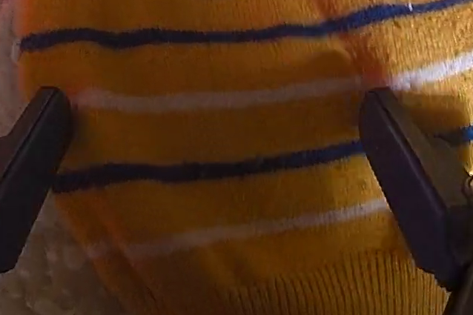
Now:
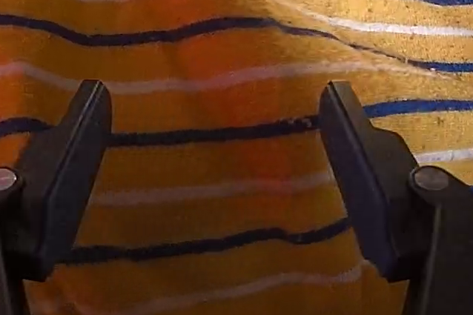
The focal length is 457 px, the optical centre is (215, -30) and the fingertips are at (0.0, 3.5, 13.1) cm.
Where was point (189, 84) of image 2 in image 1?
out of view
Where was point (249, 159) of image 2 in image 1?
[346, 54]
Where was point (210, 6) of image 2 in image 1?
out of view
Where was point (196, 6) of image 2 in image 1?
out of view
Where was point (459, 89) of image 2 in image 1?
out of view
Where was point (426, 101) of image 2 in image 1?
out of view
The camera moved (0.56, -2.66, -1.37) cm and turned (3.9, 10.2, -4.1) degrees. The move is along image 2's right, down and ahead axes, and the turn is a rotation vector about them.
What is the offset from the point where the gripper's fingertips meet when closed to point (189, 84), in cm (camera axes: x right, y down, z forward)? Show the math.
Match in image 1: out of view, so can't triangulate
Depth by eye ~ 16.0 cm
Right of the camera = (x - centre x) * depth / focal length = (189 - 215) * 16.0 / 457 = -0.9 cm
Down from the camera = (y - centre y) * depth / focal length = (84 - (-30)) * 16.0 / 457 = 4.0 cm
From the fingertips = (right, down, depth) - fingertips = (-0.9, 4.0, 16.0) - (0.0, 3.5, 13.1) = (-0.9, 0.5, 2.9) cm
Between the fingers? no
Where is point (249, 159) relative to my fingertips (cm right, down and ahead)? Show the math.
Match in image 1: (346, 54)
Lens distortion: too large to triangulate
Depth by eye ~ 14.6 cm
Right of the camera ~ 1.1 cm
Down from the camera ~ 6.5 cm
From the fingertips = (right, down, depth) - fingertips = (1.1, 6.5, 14.6) - (0.0, 3.5, 13.1) = (1.1, 3.0, 1.5) cm
Between the fingers? no
